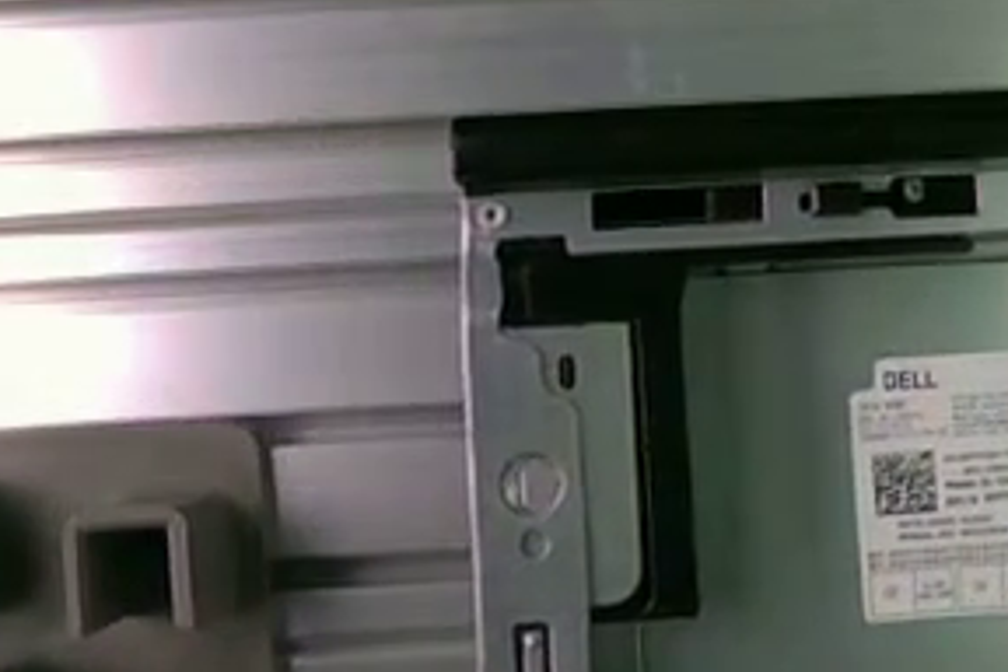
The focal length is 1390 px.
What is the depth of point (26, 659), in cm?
37.0
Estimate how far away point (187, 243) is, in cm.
38.0
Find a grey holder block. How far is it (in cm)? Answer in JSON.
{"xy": [134, 561], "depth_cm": 35.4}
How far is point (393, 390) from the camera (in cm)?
38.0
